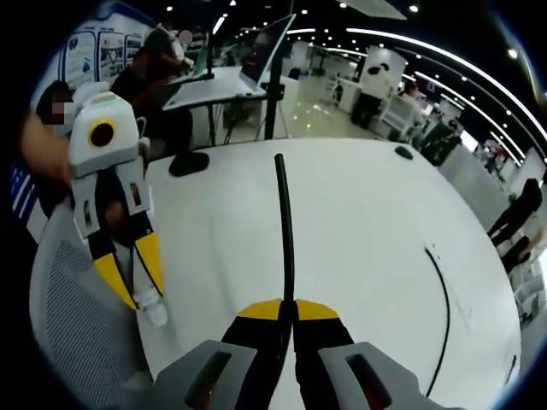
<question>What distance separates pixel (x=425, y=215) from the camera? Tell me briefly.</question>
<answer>Depth: 0.40 metres.</answer>
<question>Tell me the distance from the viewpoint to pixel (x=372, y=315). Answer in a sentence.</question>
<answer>It's about 0.22 metres away.</answer>
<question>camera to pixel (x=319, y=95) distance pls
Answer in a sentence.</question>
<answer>The camera is 3.71 metres from pixel (x=319, y=95).</answer>
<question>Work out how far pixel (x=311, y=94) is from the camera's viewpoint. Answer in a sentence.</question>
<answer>The depth is 3.71 metres.</answer>
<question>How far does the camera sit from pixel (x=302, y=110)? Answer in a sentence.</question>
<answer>The depth is 3.01 metres.</answer>
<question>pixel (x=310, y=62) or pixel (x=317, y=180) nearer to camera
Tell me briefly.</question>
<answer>Pixel (x=317, y=180).</answer>
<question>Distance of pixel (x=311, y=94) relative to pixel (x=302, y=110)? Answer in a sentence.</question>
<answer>It comes to 1.25 metres.</answer>
